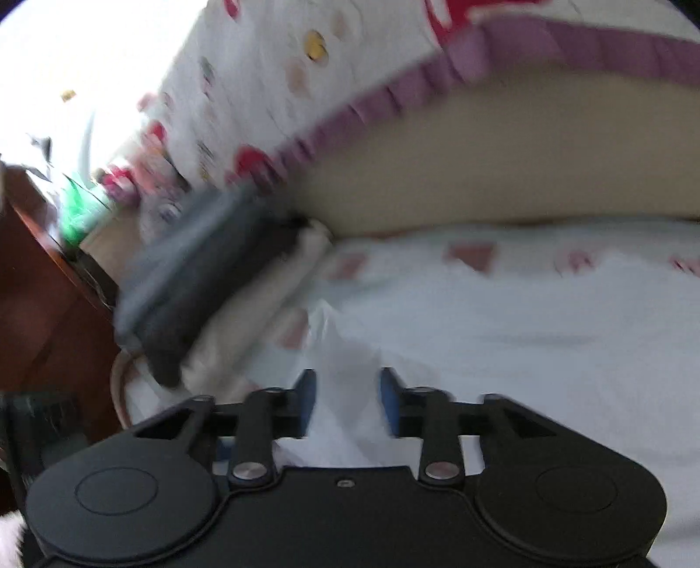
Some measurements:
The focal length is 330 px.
Along the viewing direction, how far away is point (588, 172)? A rough figure will do. Say it as you would aloud.
Twenty-five centimetres
How far is it from point (496, 406) over to point (351, 278)? A rough figure will do. Say it as you would aloud.
Forty-three centimetres
Estimate how far from the lens point (242, 256) is. A rough figure will do. Say it as you would aloud.
Forty-nine centimetres
How far away does point (424, 240) sit from the point where this was shot? A rough figure will do. Say it as you would aloud.
Forty-seven centimetres
Which one is closer up, point (236, 315) or point (496, 406)?
Point (496, 406)
